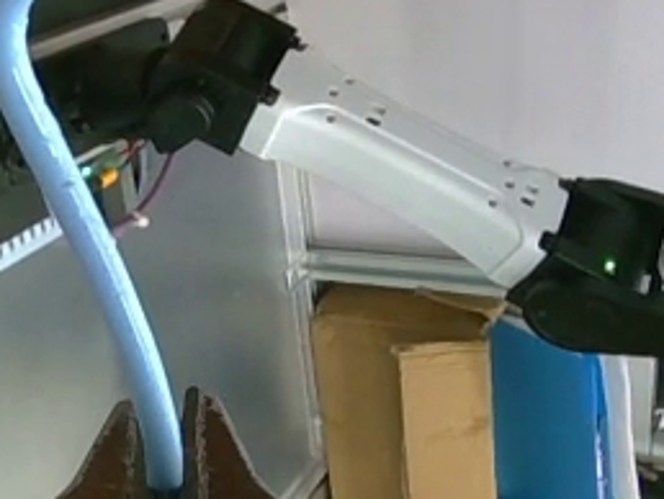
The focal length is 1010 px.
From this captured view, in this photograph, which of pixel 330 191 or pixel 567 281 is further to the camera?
pixel 330 191

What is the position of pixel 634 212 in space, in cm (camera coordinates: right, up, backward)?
(17.3, 2.1, -61.9)

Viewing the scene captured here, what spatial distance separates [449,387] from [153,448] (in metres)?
0.856

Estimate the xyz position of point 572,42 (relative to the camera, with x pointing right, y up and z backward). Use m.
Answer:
(0.190, 0.167, -0.853)

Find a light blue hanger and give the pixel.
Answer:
(57, 160)

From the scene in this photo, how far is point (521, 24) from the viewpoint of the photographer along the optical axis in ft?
2.833

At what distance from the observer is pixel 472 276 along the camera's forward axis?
3.092 ft

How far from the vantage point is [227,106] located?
611 mm

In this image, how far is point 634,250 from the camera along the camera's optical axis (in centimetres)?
60.5

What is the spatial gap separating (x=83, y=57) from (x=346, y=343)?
1.443ft

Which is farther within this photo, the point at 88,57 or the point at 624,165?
the point at 624,165

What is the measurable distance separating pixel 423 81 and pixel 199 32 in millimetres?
337

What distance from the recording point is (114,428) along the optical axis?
120mm

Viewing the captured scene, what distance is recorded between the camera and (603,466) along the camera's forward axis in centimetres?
92.3

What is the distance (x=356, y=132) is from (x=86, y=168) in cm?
20.1

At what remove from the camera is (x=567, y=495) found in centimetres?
95.0

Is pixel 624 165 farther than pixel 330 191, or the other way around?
pixel 330 191

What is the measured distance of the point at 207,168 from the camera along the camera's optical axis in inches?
33.01
